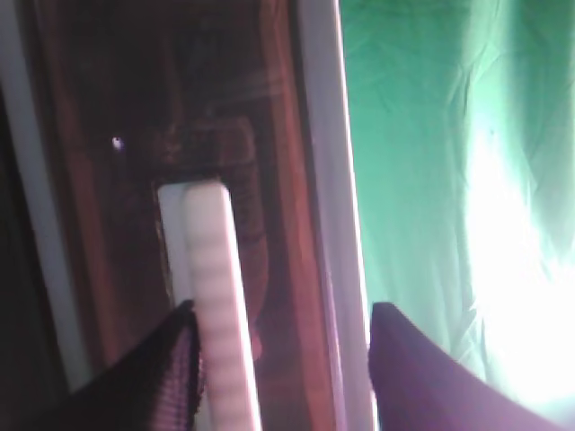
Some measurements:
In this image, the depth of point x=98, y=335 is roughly 15.3 centimetres.
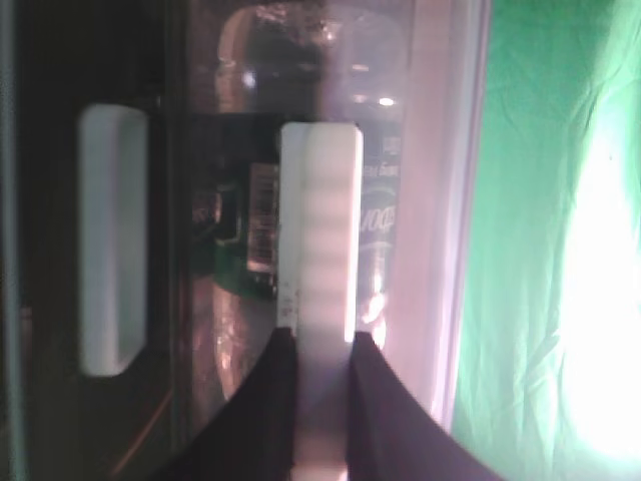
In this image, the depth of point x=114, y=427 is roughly 22.7 centimetres.
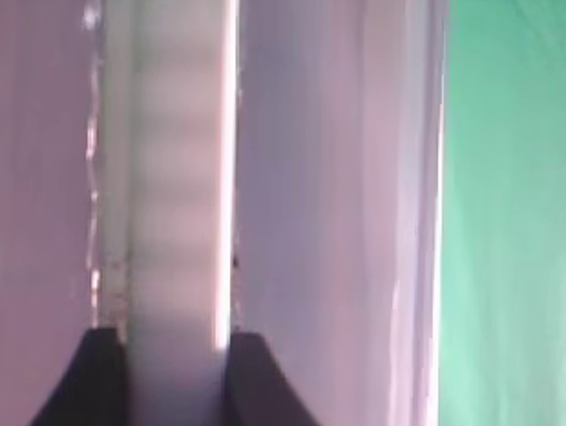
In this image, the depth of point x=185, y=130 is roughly 10.2 centimetres.
